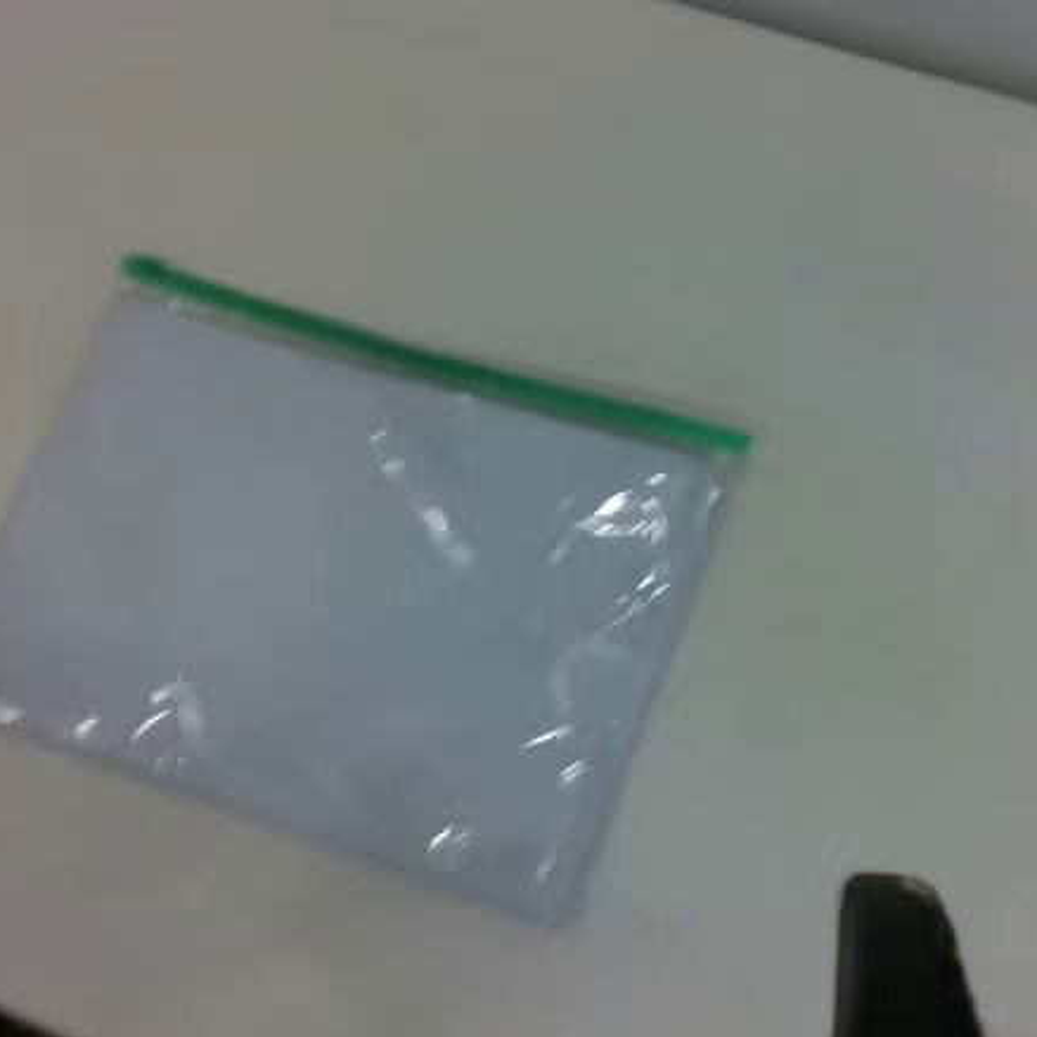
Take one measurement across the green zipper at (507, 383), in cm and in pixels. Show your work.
True span ≈ 32.3 cm
Edges: (122, 270), (742, 452)
Span in pixels = √((742 - 122)² + (452 - 270)²) = 646 px
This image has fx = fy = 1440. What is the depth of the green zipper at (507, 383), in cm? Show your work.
Depth = focal length · true span / span in pixels = 1440 · 32.3 / 646 = 72.0 cm
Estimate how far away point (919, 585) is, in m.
0.63
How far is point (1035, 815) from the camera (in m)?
0.60
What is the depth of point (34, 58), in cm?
76.6
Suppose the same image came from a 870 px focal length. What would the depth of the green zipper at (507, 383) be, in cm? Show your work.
Depth = focal length · true span / span in pixels = 870 · 32.3 / 646 = 43.5 cm
